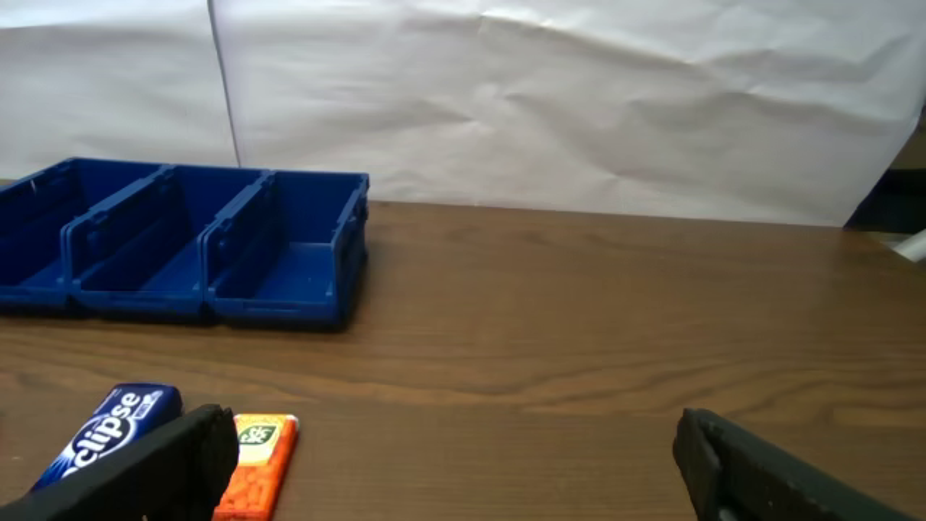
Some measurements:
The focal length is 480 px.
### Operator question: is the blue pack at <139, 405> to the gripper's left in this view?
yes

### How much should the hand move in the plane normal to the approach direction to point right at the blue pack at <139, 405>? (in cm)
left 18.9 cm, then down 12.8 cm

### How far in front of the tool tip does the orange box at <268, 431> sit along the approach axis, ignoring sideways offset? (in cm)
11.8 cm

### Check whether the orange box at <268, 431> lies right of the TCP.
no

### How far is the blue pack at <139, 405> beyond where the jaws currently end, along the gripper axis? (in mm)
125 mm

